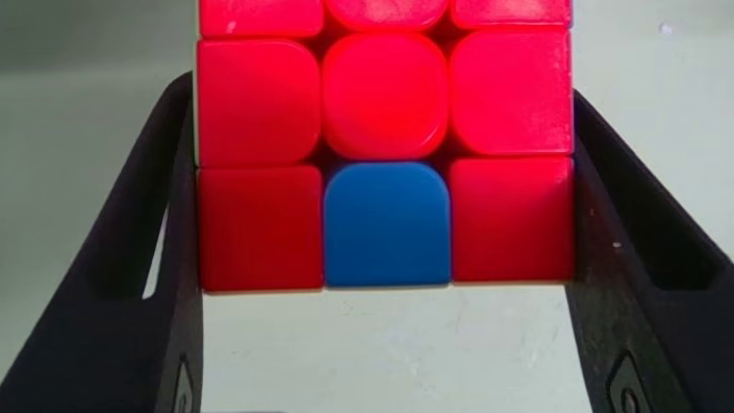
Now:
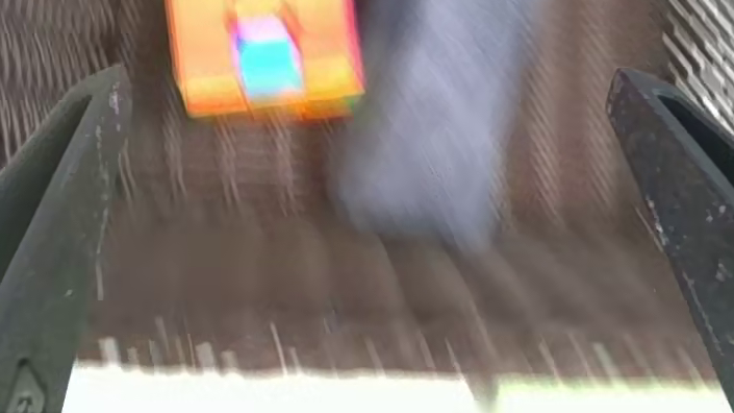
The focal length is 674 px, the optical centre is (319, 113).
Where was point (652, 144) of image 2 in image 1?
on the gripper
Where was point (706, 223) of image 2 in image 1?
on the gripper
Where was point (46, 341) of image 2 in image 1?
on the gripper
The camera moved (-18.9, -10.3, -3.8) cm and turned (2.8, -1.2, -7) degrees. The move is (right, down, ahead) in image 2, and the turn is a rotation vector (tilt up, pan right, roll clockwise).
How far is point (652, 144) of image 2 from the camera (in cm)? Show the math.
Match in image 1: it moves with the camera, so can't triangulate
Estimated depth: about 10.7 cm
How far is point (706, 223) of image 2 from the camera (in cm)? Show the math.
Match in image 1: it moves with the camera, so can't triangulate
Estimated depth: about 9.2 cm
